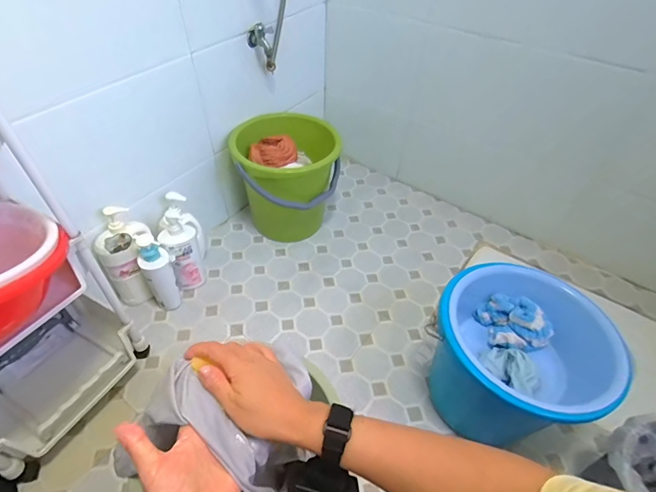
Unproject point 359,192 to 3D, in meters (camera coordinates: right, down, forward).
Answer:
(0.120, -0.203, 1.438)

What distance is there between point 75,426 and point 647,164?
5.230 ft

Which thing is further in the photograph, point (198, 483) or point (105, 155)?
point (105, 155)

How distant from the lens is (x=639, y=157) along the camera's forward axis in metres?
1.098

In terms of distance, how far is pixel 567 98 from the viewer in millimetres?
1090

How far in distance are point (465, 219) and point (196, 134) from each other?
937mm

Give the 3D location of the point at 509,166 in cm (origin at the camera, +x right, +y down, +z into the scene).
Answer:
(72.2, -31.8, 151.8)

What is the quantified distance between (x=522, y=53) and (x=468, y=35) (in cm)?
20.6

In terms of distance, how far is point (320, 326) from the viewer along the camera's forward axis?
3.409ft

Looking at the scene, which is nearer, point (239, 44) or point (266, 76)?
point (239, 44)

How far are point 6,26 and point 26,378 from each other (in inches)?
29.02

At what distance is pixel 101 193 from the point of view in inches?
36.14

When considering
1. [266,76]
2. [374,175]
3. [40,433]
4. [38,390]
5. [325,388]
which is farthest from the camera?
[374,175]

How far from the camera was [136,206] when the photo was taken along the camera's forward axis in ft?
3.244

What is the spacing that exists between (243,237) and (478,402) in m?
0.830

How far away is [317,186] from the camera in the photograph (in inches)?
44.33

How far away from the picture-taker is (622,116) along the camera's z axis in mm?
1004

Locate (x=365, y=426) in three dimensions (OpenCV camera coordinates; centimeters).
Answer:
(3.7, 17.7, 37.0)

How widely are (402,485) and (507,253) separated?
3.587 ft

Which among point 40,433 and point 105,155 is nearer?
point 40,433

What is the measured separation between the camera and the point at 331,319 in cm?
105.9

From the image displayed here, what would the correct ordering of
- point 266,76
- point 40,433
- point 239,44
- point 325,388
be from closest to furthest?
point 325,388 < point 40,433 < point 239,44 < point 266,76

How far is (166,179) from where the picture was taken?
1.033m
